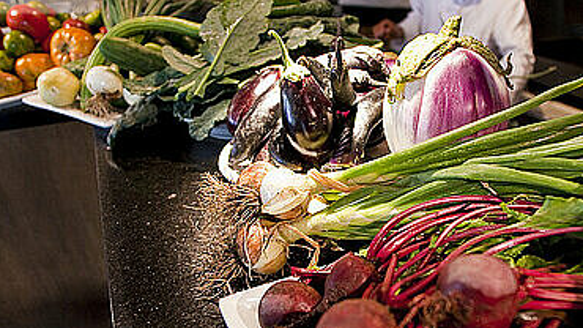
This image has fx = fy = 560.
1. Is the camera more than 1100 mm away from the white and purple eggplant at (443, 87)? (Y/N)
N
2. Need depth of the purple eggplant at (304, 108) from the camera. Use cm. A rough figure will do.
roughly 64 cm
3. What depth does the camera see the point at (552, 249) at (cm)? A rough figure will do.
roughly 49 cm
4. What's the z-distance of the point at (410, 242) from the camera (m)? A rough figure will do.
roughly 0.47 m
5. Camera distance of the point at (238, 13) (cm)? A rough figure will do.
roughly 88 cm
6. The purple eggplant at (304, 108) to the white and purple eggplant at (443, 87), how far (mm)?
roughly 158 mm
